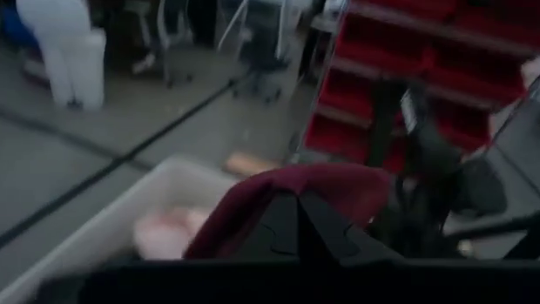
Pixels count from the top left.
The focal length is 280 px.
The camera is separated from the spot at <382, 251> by 6 cm.
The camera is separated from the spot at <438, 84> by 190 cm.
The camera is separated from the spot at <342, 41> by 205 cm.
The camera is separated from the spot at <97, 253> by 38 cm.
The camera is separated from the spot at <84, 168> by 194 cm.
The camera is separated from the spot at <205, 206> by 49 cm.
